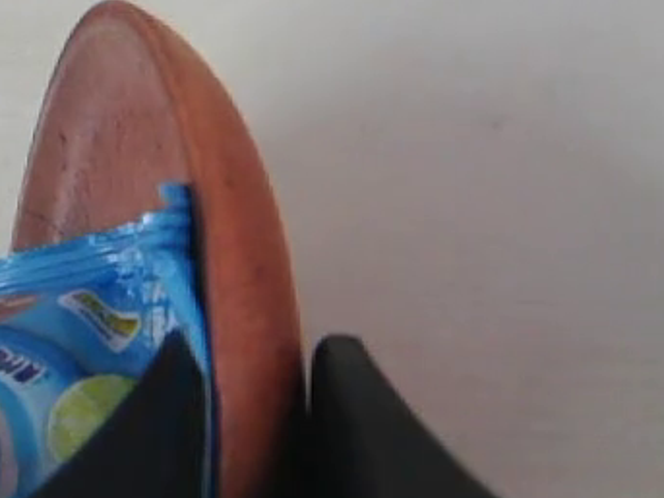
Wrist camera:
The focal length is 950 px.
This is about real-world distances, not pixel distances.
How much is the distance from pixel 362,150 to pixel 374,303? approximately 3.4 centimeters
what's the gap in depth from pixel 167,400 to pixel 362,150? approximately 11.5 centimeters
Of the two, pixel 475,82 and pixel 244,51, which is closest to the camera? pixel 475,82
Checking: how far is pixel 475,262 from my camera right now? approximately 19.0 centimeters
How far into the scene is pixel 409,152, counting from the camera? approximately 20.3 centimeters
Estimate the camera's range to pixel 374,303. approximately 20.6 centimeters
